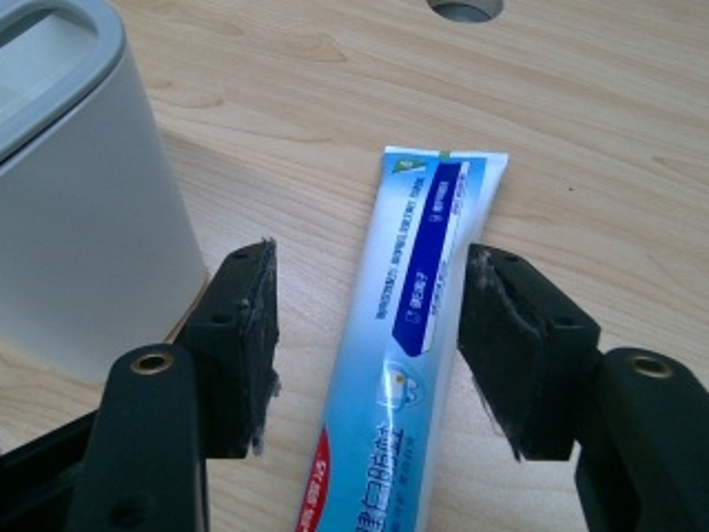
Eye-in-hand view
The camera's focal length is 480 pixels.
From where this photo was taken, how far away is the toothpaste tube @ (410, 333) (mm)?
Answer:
161
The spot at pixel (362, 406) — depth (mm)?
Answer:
148
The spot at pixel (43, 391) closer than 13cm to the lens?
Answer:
No
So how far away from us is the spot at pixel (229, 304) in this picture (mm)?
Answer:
80
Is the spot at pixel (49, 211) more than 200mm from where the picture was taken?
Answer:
No
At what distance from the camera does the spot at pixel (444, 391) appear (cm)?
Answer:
16.9
